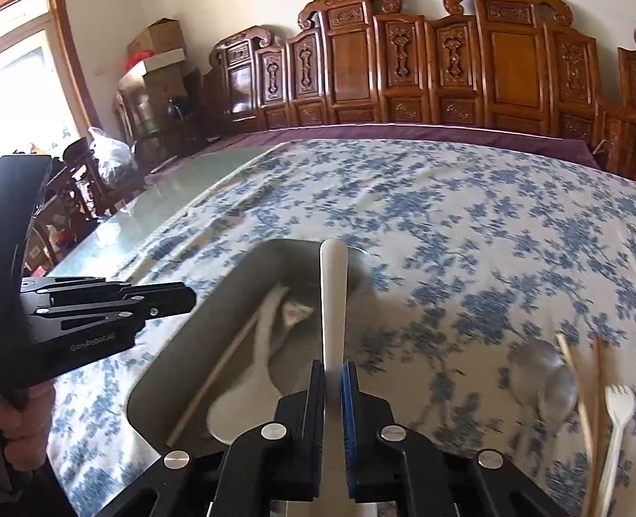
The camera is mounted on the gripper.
Range to the spot at pixel [557, 130] in inches? Answer in a sentence. The spot at pixel [557, 130] is at a depth of 32.9 inches.
Work out how far the spot at pixel [248, 374] is from the camera's viewpoint. I need it in inches. Answer in a sentence. Measured from the camera, the spot at pixel [248, 374] is 9.5 inches away.
Straight-line distance, the spot at pixel [304, 260] to the spot at pixel [217, 160] in inches? Answer in a sentence. The 3D distance between the spot at pixel [304, 260] and the spot at pixel [217, 160] comes to 27.3 inches.
